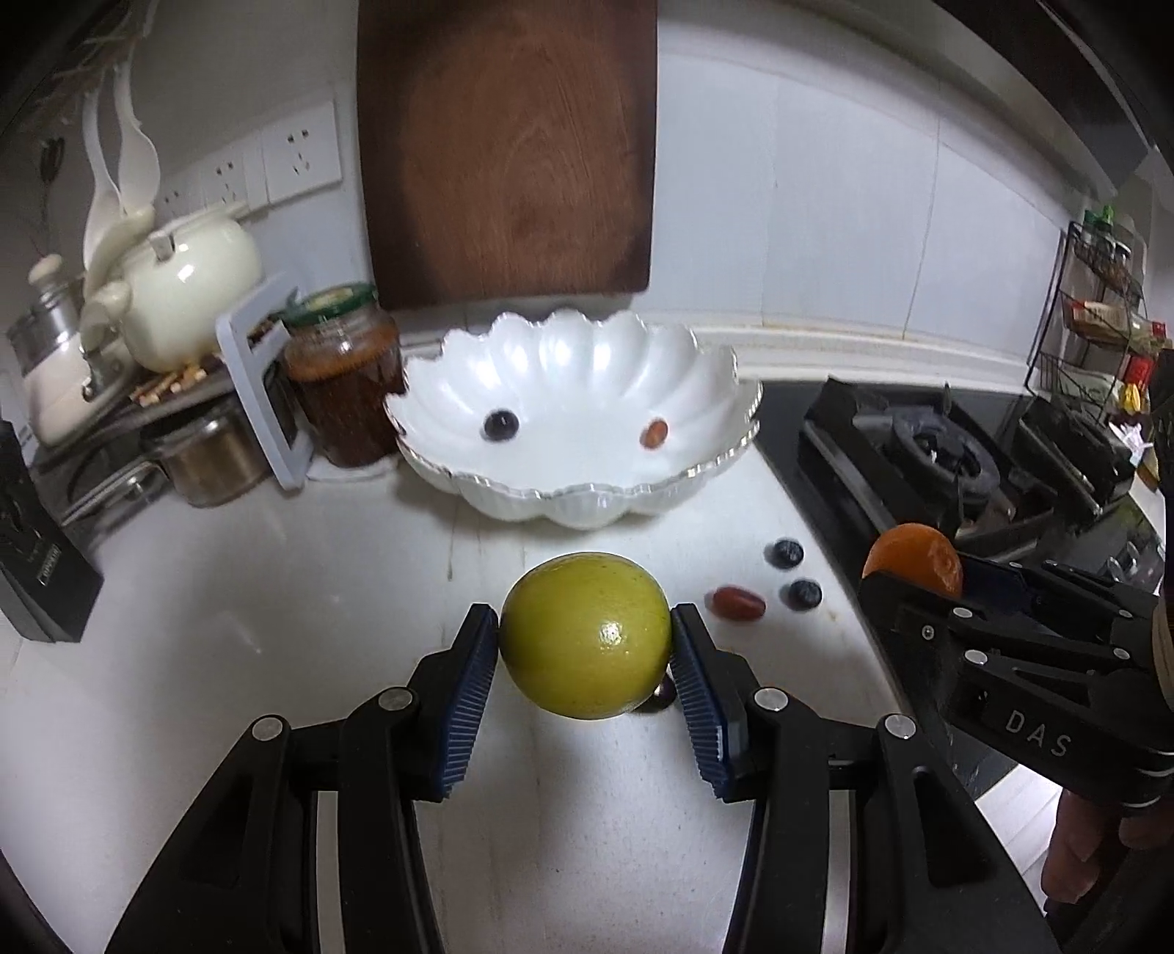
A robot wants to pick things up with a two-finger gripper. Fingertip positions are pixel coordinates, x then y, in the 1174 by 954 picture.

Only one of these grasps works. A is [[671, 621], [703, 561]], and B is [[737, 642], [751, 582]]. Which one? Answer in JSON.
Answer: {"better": "B", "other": "misses"}

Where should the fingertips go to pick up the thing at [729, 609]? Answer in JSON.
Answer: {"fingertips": [[719, 633], [751, 585]]}

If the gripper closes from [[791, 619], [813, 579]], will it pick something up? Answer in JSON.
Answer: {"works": true}

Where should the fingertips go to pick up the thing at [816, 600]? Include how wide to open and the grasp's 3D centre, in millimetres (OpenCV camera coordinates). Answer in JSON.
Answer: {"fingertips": [[788, 622], [812, 575]], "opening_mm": 45, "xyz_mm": [137, 62, 254]}

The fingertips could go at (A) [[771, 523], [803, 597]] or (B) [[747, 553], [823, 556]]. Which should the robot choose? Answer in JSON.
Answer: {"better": "B", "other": "blocked"}

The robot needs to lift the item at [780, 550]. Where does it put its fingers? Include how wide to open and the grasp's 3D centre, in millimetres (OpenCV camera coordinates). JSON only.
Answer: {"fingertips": [[766, 573], [806, 543]], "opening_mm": 45, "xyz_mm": [137, 40, 277]}

